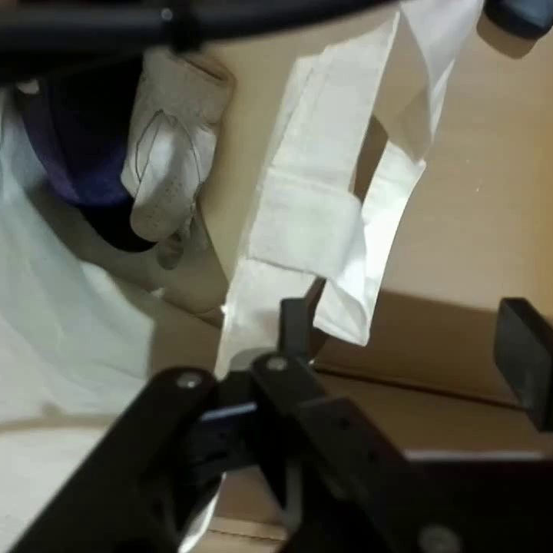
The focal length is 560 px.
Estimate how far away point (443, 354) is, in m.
0.479
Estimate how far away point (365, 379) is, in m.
0.492
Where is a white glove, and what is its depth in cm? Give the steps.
Location: (174, 146)
Opposite edges: (128, 137), (214, 157)
Size in the image = √((214 − 128)² + (157 − 137)²) = 88 px
Physical size ≈ 5.6 cm
Depth = focal length × physical size ÷ size in the image = 560 × 5.6 ÷ 88 = 35.6 cm
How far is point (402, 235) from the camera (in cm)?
45.4
